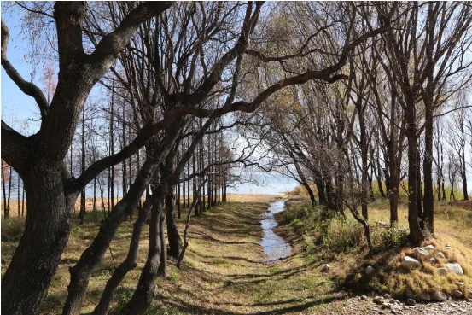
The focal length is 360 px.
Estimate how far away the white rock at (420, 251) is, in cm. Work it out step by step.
Edge pixels: (413, 249), (429, 254)
Real span ≈ 41.0 cm
Apparent span = √((429 − 413)² + (254 − 249)²) = 17 px
Depth = focal length × real span ÷ apparent span = 360 × 41.0 ÷ 17 = 868.2 cm
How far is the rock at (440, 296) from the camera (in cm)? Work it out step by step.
Edge pixels: (432, 295), (446, 296)
Real span ≈ 32.2 cm
Apparent span = √((446 − 432)² + (296 − 295)²) = 14 px
Depth = focal length × real span ÷ apparent span = 360 × 32.2 ÷ 14 = 828.0 cm
